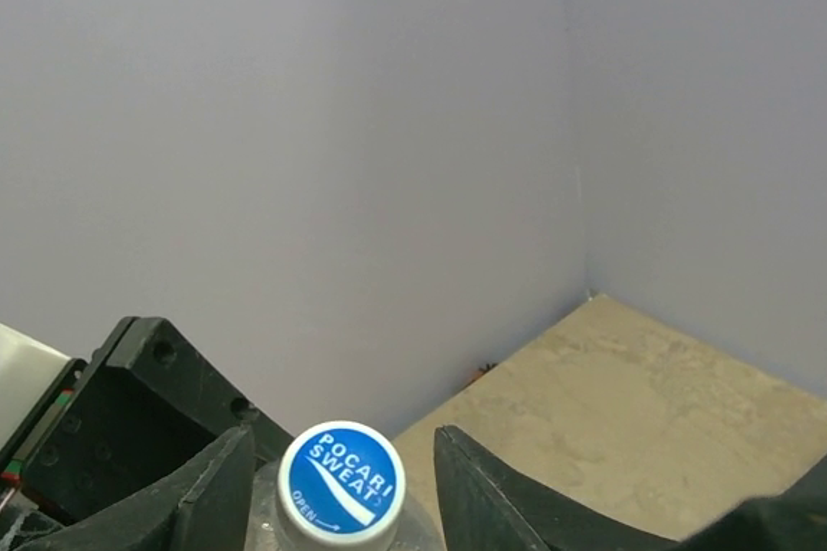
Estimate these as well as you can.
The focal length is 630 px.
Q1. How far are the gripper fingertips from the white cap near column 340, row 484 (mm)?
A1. About 10 millimeters.

